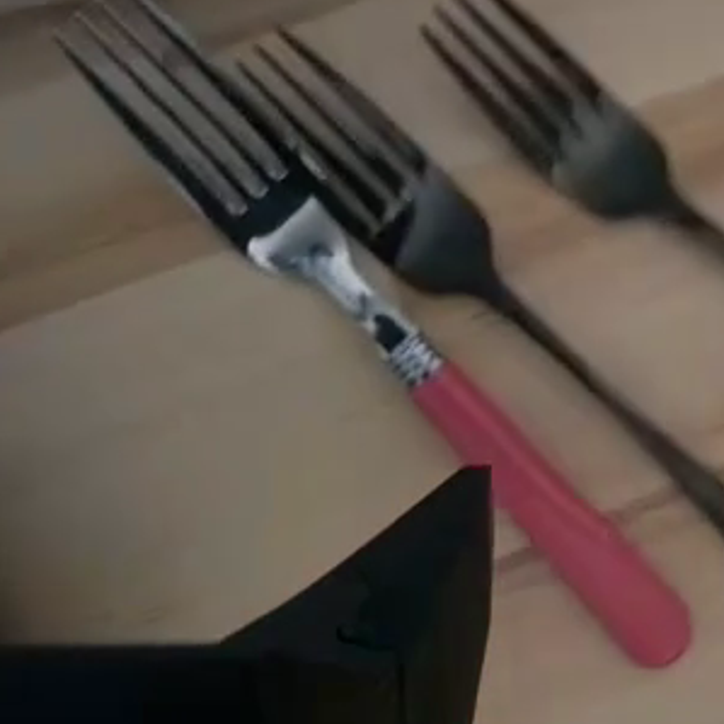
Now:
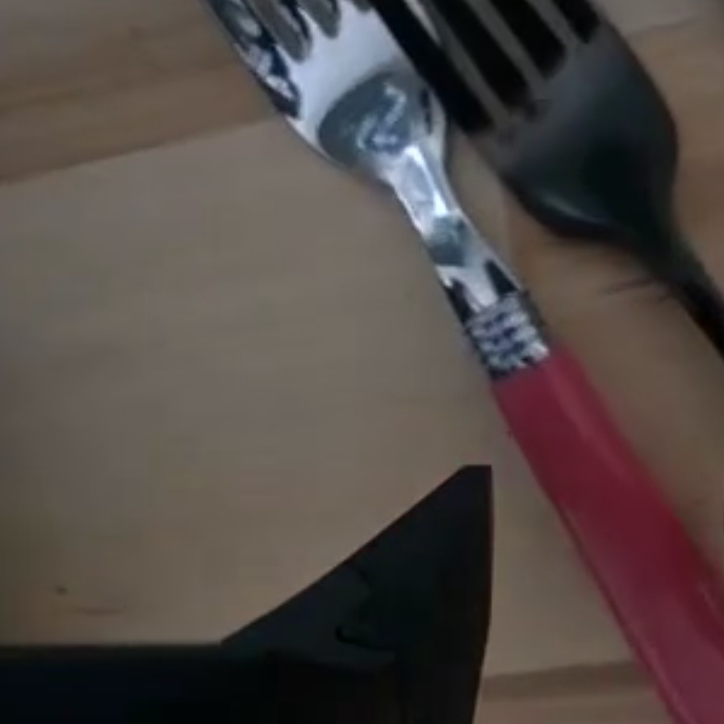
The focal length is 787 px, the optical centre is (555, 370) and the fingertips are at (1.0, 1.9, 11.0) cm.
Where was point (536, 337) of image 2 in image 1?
[433, 356]
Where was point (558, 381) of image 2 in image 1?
[451, 380]
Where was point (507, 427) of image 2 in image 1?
[419, 418]
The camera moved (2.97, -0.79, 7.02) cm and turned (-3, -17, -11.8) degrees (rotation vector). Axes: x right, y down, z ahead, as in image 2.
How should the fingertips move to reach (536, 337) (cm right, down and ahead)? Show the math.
Match in image 1: (433, 356)
Lens distortion: small
With the camera's turn undone = (433, 356) rotated by (3, 17, 11.8) degrees = (676, 314)
Parallax in x = 676 - 536 = 140 px
Pixels from centre = 676 - 555 = 121 px
Depth = (focal length × move right - pixels from centre × move ahead) / parallax = (787 × 2.97 - 121 × 7.02) / 140 = (2337.39 - 849.42) / 140 = 1487.97 / 140 = 10.6 cm
Right of the camera = (x - centre x) × depth / focal length = (536 - 555) × 10.6 / 787 = -0.3 cm
Down from the camera = (y - centre y) × depth / focal length = (337 - 370) × 10.6 / 787 = -0.4 cm
Offset = (right, down, depth) - fingertips = (-0.3, -0.4, 10.6) - (1.0, 1.9, 11.0) = (-1.3, -2.3, -0.4) cm
Between the fingers? no
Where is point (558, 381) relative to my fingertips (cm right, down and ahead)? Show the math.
Match in image 1: (451, 380)
Lens distortion: small
With the camera's turn undone = (451, 380) rotated by (3, 17, 11.8) degrees = (689, 341)
Parallax in x = 689 - 558 = 131 px
Pixels from centre = 689 - 555 = 134 px
Depth = (focal length × move right - pixels from centre × move ahead) / parallax = (787 × 2.97 - 134 × 7.02) / 131 = (2337.39 - 940.68) / 131 = 1396.71 / 131 = 10.7 cm
Right of the camera = (x - centre x) × depth / focal length = (558 - 555) × 10.7 / 787 = 0.0 cm
Down from the camera = (y - centre y) × depth / focal length = (381 - 370) × 10.7 / 787 = 0.1 cm
Offset = (right, down, depth) - fingertips = (0.0, 0.1, 10.7) - (1.0, 1.9, 11.0) = (-1.0, -1.8, -0.3) cm
Between the fingers? maybe
